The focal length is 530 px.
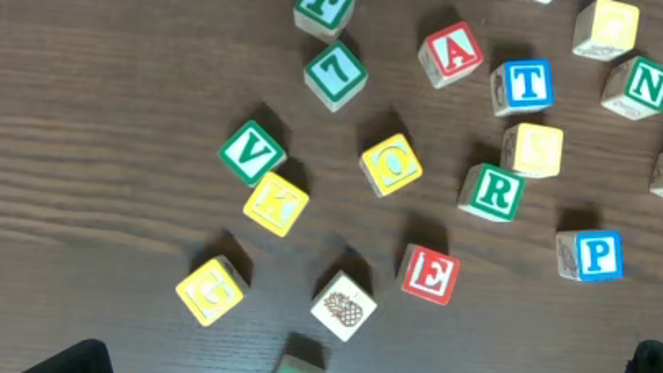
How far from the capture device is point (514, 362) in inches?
13.96

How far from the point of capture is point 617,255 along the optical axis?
0.33 metres

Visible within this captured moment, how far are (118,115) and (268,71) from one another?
0.334 ft

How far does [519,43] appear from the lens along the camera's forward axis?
1.205 feet

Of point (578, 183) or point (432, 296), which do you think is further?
point (578, 183)

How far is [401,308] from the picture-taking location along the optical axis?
0.35 meters

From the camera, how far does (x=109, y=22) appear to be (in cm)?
36.2

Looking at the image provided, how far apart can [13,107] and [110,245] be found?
0.361 feet

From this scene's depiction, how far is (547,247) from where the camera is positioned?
36.0 centimetres

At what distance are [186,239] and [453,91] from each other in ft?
0.67

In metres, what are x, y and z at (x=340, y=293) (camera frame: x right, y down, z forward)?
(0.006, 0.065, 0.325)

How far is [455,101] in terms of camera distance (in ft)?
1.19

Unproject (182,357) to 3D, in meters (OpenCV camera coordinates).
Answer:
(-0.095, 0.110, 0.351)

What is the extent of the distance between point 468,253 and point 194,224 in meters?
0.18

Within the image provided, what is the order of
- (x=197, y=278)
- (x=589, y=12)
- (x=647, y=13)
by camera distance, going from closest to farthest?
(x=197, y=278) → (x=589, y=12) → (x=647, y=13)

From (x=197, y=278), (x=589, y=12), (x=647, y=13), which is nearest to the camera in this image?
(x=197, y=278)

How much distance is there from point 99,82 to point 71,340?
0.549 ft

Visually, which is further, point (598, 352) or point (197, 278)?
point (598, 352)

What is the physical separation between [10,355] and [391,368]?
243 mm

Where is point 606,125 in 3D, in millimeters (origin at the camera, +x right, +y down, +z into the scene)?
(195, -43, 365)

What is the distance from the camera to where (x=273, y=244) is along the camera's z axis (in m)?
0.36

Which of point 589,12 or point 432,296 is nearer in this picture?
point 432,296

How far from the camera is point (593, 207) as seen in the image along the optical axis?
1.187ft
